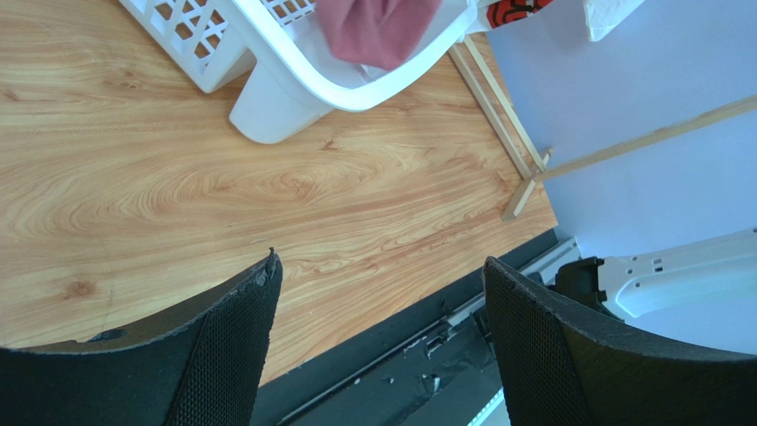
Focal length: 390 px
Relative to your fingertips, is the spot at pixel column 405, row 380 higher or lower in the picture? lower
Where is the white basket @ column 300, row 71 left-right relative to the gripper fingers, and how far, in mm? 54 left
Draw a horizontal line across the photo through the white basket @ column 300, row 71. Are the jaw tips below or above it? below
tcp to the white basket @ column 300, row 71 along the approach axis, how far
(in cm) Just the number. 14.6
